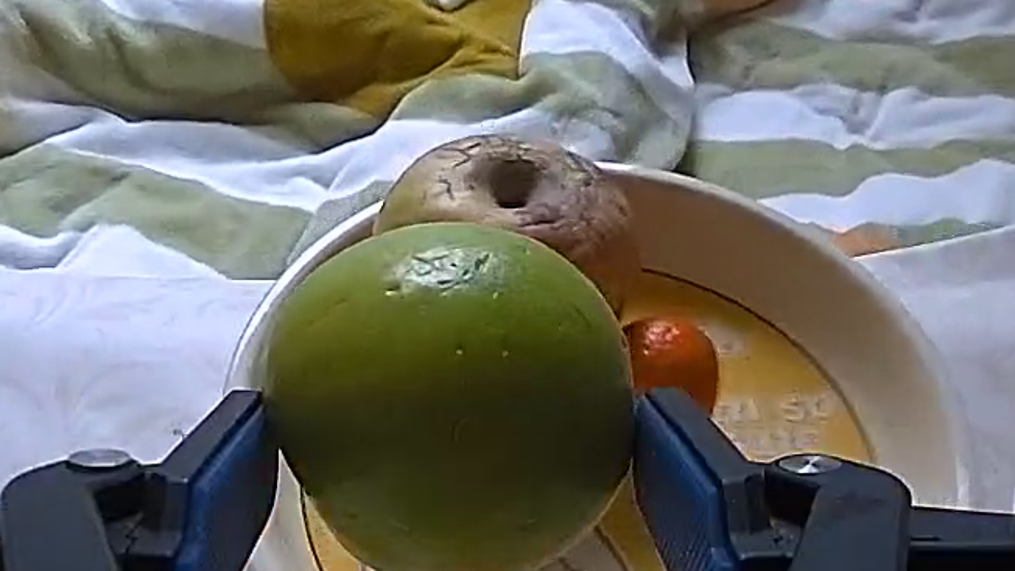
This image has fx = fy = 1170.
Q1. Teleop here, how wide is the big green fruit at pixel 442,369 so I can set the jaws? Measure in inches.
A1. I'd say 1.7 in.

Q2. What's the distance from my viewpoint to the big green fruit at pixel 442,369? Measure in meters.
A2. Estimated at 0.130 m.

